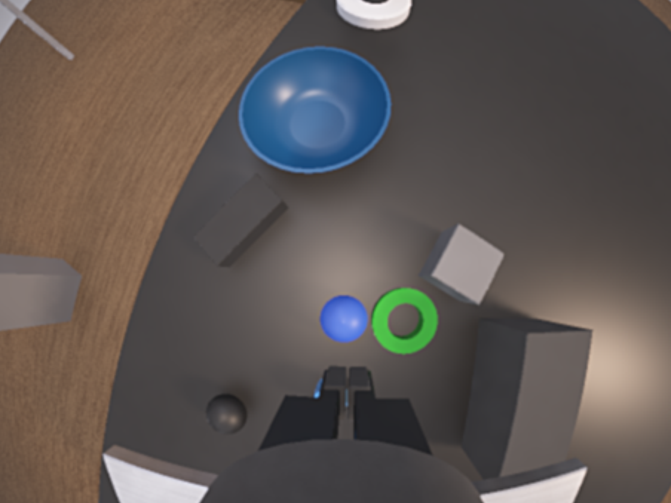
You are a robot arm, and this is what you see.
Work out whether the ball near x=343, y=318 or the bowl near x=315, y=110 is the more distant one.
The bowl lies farther out.
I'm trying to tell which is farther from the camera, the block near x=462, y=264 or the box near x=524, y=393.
It's the block.
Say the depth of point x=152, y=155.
The depth is 112.5 centimeters.
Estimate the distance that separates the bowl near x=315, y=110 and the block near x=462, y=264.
About 20.3 centimeters.
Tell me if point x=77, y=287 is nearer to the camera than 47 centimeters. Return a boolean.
False
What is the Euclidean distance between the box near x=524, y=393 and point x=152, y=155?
140.8 centimeters or so.
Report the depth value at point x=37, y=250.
Roughly 112.3 centimeters from the viewpoint.
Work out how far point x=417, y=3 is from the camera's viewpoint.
Approximately 30.6 centimeters.
